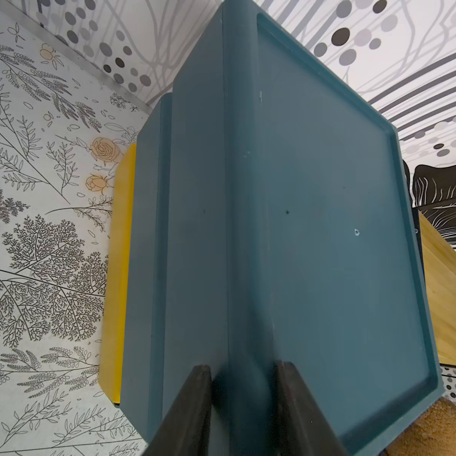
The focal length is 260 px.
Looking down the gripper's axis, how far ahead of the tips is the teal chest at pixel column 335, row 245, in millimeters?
65 millimeters
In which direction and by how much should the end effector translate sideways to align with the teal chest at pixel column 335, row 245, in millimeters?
right by 56 millimeters
